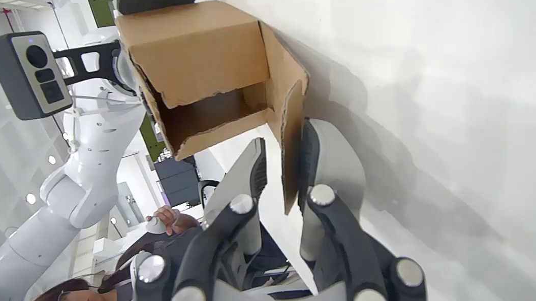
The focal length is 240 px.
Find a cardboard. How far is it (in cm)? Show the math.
Location: (217, 75)
Opposite edges: (181, 159), (251, 16)
Size in pixels = √((251 - 181)² + (159 - 16)²) = 159 px
Real size ≈ 10.1 cm
Depth = focal length · real size / size in pixels = 240 · 10.1 / 159 = 15.2 cm
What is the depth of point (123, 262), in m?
0.817
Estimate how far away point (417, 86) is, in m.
0.078
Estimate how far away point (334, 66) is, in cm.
11.1
